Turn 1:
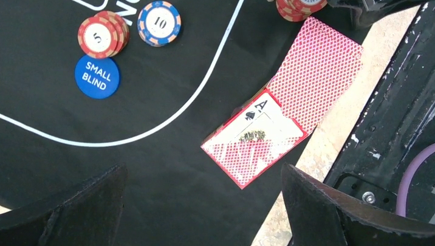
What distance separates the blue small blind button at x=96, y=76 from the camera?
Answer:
Approximately 27.7 centimetres.
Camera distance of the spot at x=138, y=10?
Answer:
Close to 26.7 centimetres.
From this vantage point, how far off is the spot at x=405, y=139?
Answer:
Depth: 27.9 centimetres.
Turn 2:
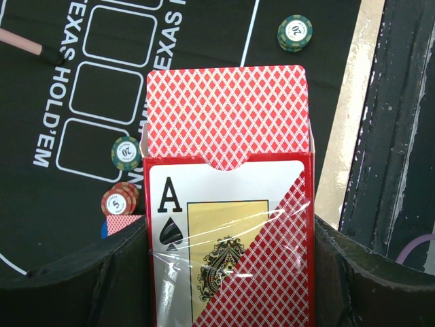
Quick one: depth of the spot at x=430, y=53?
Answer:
It's about 33.4 centimetres away.
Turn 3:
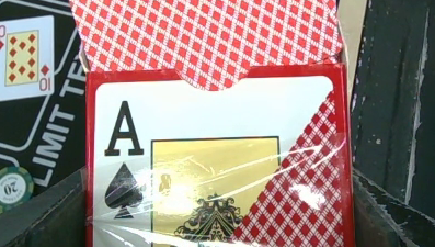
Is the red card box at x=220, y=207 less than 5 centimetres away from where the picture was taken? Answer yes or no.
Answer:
No
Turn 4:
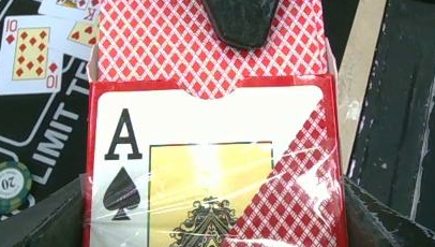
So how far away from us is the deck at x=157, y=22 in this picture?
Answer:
It's roughly 12.5 centimetres from the lens.
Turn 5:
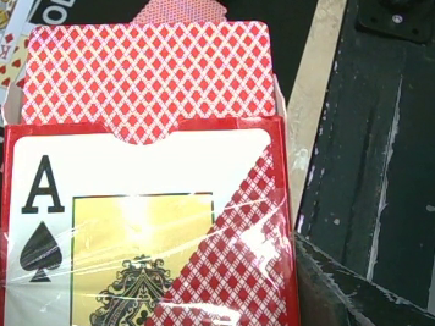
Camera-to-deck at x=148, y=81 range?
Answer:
Maybe 12.3 centimetres.
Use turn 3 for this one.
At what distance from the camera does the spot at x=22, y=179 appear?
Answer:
It's roughly 43.6 centimetres from the lens.
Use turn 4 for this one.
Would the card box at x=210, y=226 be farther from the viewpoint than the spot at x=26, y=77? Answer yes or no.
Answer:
No
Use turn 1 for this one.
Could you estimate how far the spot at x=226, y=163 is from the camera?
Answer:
I'd say 27.3 centimetres.
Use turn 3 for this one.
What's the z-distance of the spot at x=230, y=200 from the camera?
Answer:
It's about 11.1 centimetres away.
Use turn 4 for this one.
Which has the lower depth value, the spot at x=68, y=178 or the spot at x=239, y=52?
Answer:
Pretty sure it's the spot at x=239, y=52.
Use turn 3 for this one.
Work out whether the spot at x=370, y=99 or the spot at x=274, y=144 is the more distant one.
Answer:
I'd go with the spot at x=370, y=99.
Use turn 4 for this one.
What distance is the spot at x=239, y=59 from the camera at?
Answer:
It's roughly 12.0 centimetres from the lens.
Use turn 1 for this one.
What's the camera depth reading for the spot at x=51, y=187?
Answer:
30.9 centimetres.
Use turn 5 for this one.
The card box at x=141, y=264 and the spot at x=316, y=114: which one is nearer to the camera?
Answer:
The card box at x=141, y=264 is closest.
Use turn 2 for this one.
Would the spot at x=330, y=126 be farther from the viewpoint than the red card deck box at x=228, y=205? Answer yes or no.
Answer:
Yes
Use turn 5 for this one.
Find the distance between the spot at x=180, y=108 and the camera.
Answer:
12.1 centimetres.
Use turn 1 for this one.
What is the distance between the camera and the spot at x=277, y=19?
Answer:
About 26.3 centimetres.
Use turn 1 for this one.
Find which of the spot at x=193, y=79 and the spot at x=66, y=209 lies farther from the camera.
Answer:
The farther one is the spot at x=193, y=79.
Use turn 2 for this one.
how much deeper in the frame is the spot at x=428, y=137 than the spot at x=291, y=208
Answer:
Around 22.5 centimetres deeper.
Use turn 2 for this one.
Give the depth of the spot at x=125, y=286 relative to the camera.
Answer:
That's 9.2 centimetres.
